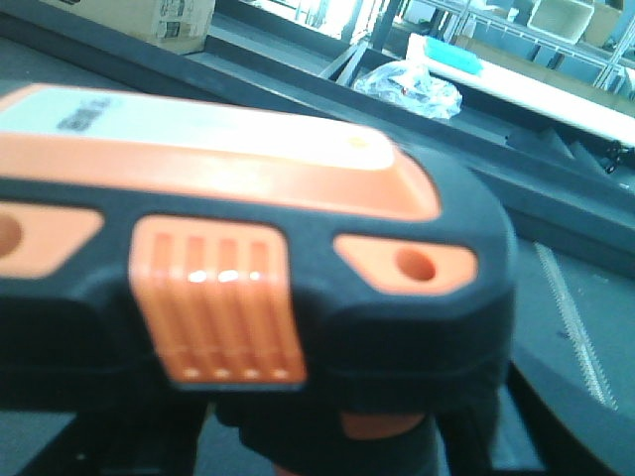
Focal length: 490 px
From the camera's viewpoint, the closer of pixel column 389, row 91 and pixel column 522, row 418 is pixel column 522, row 418.
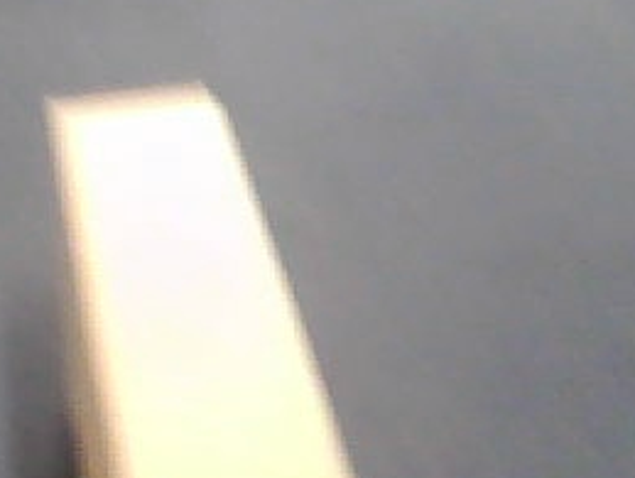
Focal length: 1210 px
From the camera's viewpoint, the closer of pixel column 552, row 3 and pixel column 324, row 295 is pixel column 324, row 295.
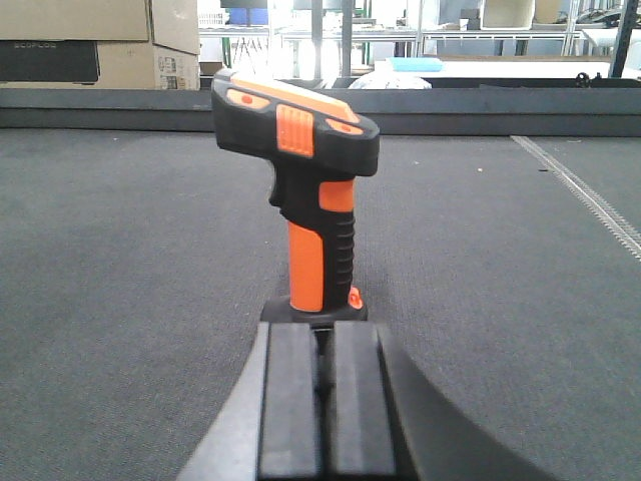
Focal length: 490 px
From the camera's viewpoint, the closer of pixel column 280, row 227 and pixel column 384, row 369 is pixel column 384, row 369.
